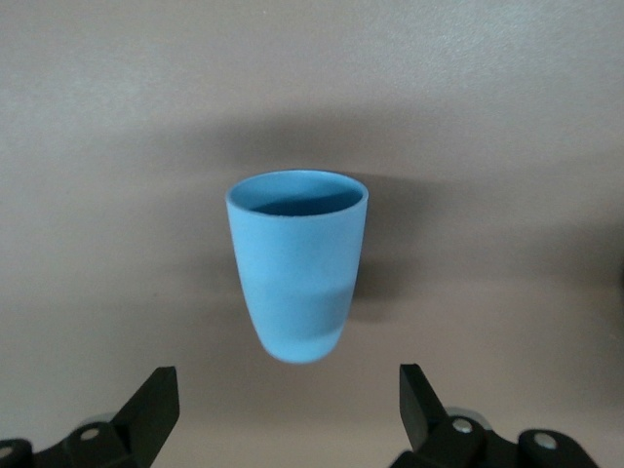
[request] What move in the gripper's own frame would carry the fingertips to the cup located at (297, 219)? Round it.
[reply] 0 centimeters to the right, 6 centimeters up, 3 centimeters forward
